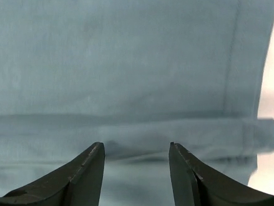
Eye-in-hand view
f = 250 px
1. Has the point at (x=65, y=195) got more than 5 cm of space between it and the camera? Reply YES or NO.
YES
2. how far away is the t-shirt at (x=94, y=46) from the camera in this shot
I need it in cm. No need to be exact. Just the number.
17
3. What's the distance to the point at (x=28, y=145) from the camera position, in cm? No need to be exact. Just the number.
18
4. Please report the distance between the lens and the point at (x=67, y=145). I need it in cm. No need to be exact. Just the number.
18
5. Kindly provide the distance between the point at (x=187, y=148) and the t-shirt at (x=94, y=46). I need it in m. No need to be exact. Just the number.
0.10
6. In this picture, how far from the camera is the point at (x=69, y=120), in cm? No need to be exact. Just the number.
18
